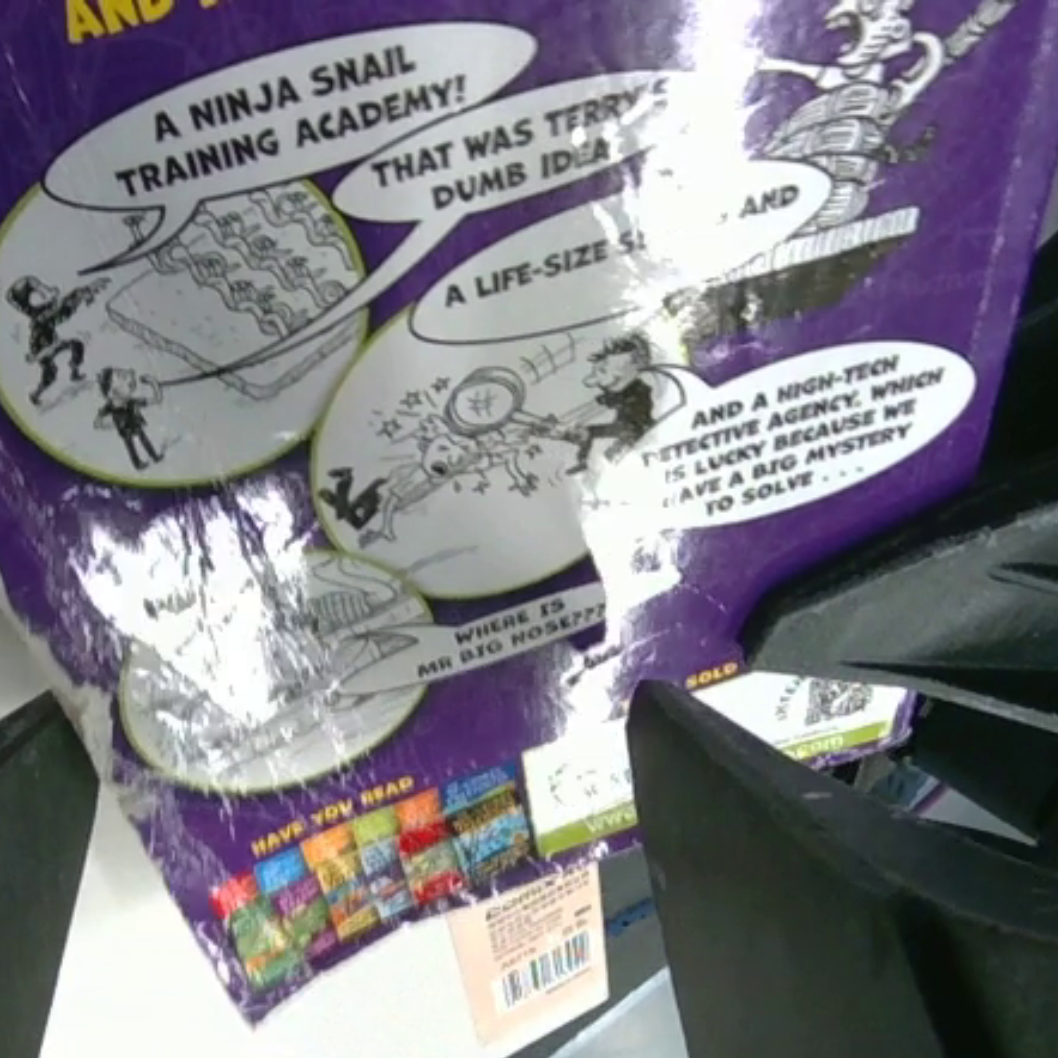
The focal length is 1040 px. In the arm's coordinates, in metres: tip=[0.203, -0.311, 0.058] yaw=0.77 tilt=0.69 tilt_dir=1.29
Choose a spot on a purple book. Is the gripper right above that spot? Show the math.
Purple book: pixel (448, 317)
Where the gripper would land: (364, 706)
Error right in the picture ≈ 0.003 m
Error up in the picture ≈ 0.060 m
Picture right, in the arm's axes = (cos(yaw), sin(yaw)) = (cos(0.77), sin(0.77)) = (0.718, 0.696)
Picture up, in the arm's axes = (-sin(yaw), cos(yaw)) = (-0.696, 0.718)
Move = error right × picture right + error up × picture up = 0.003 × (0.718, 0.696) + 0.060 × (-0.696, 0.718) = (-0.040, 0.045) m
New position = tip + move = (0.203, -0.311) + (-0.040, 0.045) = (0.163, -0.266) m
Length of the move = √((-0.040)² + 0.045²) = 0.060 m
Lined up (within 0.02 m)? 0.060 ≥ 0.02, so no
